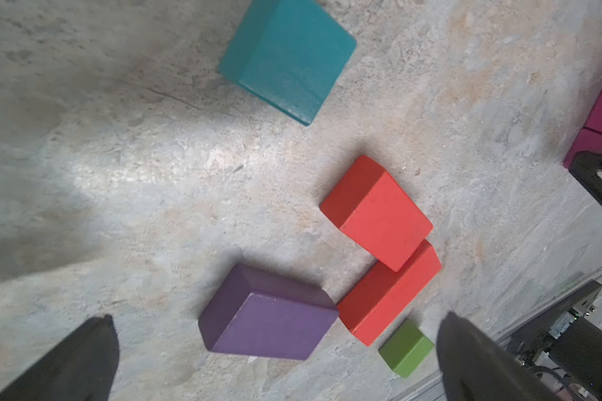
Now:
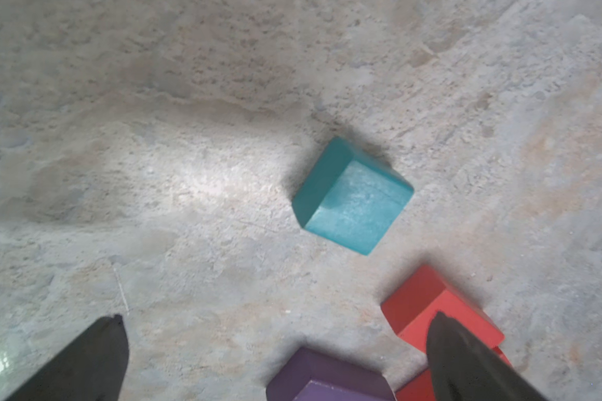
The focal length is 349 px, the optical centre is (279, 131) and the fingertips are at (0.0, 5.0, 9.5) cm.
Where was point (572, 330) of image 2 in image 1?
[479, 225]
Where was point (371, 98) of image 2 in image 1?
out of view
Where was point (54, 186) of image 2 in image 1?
out of view
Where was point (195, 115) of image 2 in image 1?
out of view
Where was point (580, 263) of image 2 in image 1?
[487, 155]
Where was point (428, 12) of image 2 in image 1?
out of view
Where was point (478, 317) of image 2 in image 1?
[413, 204]
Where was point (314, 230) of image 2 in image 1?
[248, 109]
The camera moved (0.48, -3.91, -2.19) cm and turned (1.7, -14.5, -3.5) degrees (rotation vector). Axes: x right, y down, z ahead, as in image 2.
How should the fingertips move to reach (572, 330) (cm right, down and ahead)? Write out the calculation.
Same point in image 1: (479, 225)
Lens distortion: small, but non-square pixels can throw off triangulation
Depth by eye ≈ 21.4 cm
Right of the camera ≈ 18.1 cm
Down from the camera ≈ 11.5 cm
From the fingertips = (right, down, depth) - fingertips = (18.1, 11.5, 21.4) - (0.0, 5.0, 9.5) = (18.1, 6.5, 11.9) cm
Between the fingers? no
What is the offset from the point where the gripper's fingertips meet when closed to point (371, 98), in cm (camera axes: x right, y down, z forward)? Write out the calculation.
Same point in image 1: out of view, so can't triangulate
Depth by eye ≈ 11.8 cm
Right of the camera = (x - centre x) · depth / focal length = (371 - 279) · 11.8 / 349 = 3.1 cm
Down from the camera = (y - centre y) · depth / focal length = (98 - 131) · 11.8 / 349 = -1.1 cm
From the fingertips = (right, down, depth) - fingertips = (3.1, -1.1, 11.8) - (0.0, 5.0, 9.5) = (3.1, -6.1, 2.3) cm
Between the fingers? no
